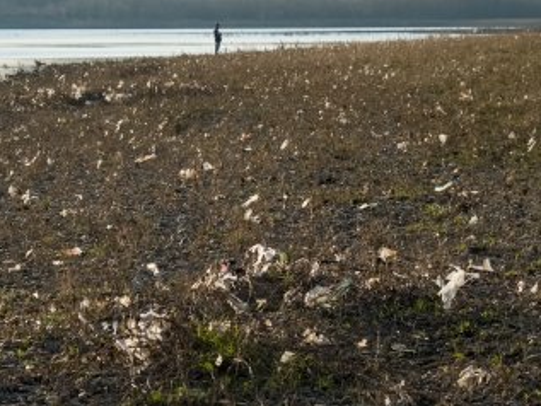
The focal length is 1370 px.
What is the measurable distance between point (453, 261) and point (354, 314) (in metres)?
2.47

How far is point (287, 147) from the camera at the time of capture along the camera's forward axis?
908 inches

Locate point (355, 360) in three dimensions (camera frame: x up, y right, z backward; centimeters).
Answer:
(-116, 62, -1038)

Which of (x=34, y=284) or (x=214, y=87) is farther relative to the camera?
(x=214, y=87)

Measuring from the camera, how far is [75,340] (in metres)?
10.8

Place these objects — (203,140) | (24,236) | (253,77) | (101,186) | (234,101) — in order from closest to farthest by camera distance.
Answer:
1. (24,236)
2. (101,186)
3. (203,140)
4. (234,101)
5. (253,77)

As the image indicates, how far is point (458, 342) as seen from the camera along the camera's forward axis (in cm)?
1082

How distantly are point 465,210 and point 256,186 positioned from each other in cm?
359

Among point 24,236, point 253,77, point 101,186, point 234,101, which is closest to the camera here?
point 24,236

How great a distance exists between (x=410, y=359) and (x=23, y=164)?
14315mm

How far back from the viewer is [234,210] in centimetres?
1748

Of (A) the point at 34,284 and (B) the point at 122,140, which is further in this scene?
(B) the point at 122,140

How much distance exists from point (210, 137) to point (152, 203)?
7762mm

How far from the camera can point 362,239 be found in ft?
50.2

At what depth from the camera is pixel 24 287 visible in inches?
530

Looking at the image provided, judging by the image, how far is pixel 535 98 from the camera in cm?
2642

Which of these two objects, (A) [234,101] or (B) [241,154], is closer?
(B) [241,154]

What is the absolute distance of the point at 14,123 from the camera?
106 feet

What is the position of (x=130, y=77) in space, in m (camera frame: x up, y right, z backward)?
(4.33, -4.81, -47.13)

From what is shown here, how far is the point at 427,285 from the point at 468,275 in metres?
0.52

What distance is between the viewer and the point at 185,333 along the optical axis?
33.7ft

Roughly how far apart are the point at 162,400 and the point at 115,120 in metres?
21.7

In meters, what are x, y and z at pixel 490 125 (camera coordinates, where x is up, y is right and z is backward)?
(1.34, 3.73, -24.03)
